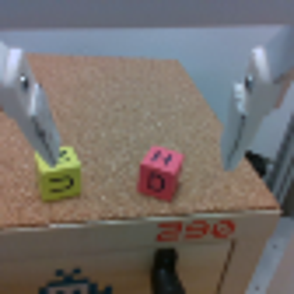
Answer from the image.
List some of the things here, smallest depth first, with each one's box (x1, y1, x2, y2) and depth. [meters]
yellow letter cube: [35, 147, 80, 200]; 0.328 m
red letter cube: [136, 147, 182, 200]; 0.336 m

